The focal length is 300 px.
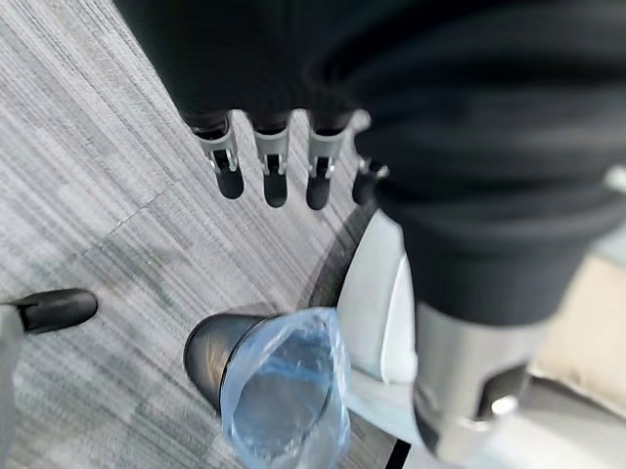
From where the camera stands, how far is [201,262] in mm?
630

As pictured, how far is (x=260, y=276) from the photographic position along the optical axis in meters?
0.711

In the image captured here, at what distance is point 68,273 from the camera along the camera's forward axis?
0.504 meters

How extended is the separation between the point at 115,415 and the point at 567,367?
881 millimetres

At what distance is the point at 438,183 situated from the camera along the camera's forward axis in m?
0.050

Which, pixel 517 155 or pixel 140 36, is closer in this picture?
pixel 517 155

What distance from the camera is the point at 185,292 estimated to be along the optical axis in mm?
611

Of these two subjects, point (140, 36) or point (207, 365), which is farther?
point (207, 365)

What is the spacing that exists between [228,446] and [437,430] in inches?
29.30

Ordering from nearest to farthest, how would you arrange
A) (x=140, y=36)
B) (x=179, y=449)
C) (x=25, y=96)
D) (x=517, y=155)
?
(x=517, y=155) → (x=140, y=36) → (x=25, y=96) → (x=179, y=449)

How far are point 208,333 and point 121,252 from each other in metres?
0.219

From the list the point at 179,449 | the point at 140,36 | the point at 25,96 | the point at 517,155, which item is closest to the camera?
the point at 517,155

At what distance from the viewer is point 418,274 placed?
0.190 feet

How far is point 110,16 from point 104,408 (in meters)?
0.690

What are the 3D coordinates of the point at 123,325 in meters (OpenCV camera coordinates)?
(-0.352, 0.132, 0.550)

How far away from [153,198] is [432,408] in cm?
62.5

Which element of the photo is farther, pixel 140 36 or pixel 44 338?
pixel 44 338

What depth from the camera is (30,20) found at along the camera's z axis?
0.469 m

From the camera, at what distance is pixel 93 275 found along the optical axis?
523 millimetres

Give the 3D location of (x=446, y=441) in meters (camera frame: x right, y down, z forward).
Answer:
(0.028, 0.042, 0.068)

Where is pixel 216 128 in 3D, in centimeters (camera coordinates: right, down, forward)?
(-4.2, -5.1, 12.5)

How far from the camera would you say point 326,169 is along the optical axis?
0.150 m

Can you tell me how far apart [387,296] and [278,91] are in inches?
22.60
